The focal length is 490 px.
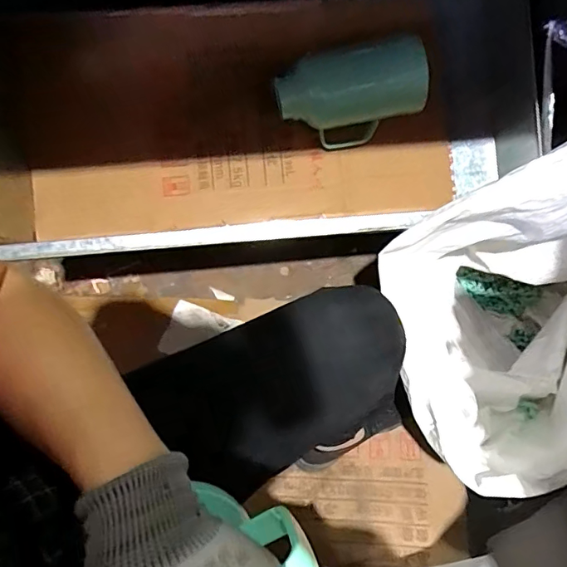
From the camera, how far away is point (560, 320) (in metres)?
0.84

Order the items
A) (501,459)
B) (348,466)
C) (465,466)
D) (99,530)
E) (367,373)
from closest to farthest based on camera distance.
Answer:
1. (99,530)
2. (367,373)
3. (465,466)
4. (501,459)
5. (348,466)

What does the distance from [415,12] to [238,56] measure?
27.5 centimetres

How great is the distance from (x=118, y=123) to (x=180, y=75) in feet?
0.43

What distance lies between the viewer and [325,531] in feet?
2.52

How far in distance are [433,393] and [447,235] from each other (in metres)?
0.23

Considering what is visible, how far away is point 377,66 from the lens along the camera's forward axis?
29.61 inches

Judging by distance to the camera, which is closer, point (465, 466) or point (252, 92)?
point (465, 466)

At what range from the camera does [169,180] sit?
795 mm

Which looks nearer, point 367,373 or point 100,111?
point 367,373

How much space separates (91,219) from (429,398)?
0.59m

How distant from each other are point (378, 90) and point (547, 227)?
327 millimetres

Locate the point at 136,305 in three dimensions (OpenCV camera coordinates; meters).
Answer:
(-0.270, 0.040, 0.906)

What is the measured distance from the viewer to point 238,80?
761 millimetres

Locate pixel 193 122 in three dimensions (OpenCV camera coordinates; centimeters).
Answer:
(-14.7, -26.3, 80.5)

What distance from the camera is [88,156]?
0.83 m

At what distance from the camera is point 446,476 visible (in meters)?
0.78

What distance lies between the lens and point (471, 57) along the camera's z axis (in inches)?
31.29

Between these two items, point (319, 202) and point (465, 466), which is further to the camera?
point (319, 202)

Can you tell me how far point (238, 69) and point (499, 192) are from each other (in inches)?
16.70

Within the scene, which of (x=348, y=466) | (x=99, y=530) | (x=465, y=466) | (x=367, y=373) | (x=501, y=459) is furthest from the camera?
(x=348, y=466)

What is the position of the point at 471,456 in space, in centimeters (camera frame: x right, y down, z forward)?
(26.4, 24.2, 66.7)

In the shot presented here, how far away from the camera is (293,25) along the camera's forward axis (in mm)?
737
